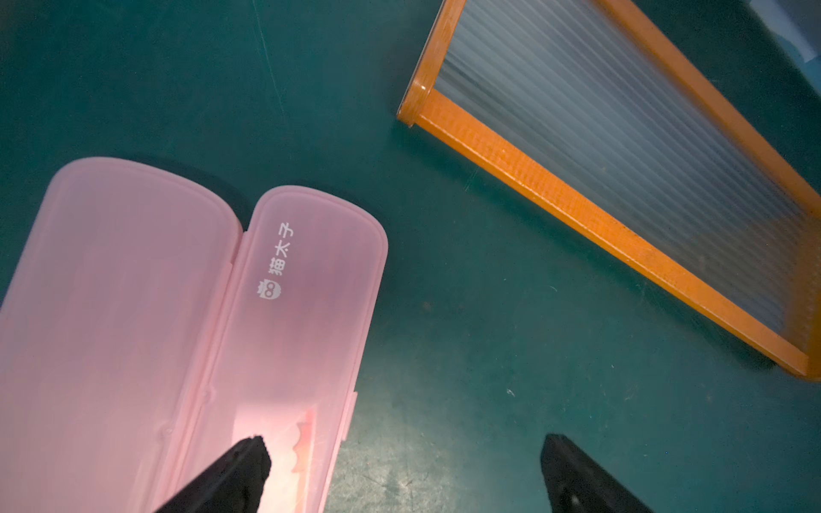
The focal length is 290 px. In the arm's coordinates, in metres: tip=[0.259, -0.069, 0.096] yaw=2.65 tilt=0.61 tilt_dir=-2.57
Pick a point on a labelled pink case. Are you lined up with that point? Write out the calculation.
Labelled pink case: at (184, 332)
Going straight down, the gripper lands at: (361, 377)
Offset right in the picture ~ -0.088 m
Offset up in the picture ~ 0.029 m
Picture right, in the arm's axes = (cos(yaw), sin(yaw)) = (cos(2.65), sin(2.65)) = (-0.882, 0.472)
Picture up, in the arm's axes = (-sin(yaw), cos(yaw)) = (-0.472, -0.882)
Move = offset right * picture right + offset up * picture up = -0.088 * (-0.882, 0.472) + 0.029 * (-0.472, -0.882) = (0.064, -0.067) m
New position = tip + move = (0.259, -0.069) + (0.064, -0.067) = (0.323, -0.136) m
Length of the move = sqrt(0.064**2 + (-0.067)**2) = 0.093 m
Lined up (within 0.02 m)? 0.093 >= 0.02, so no
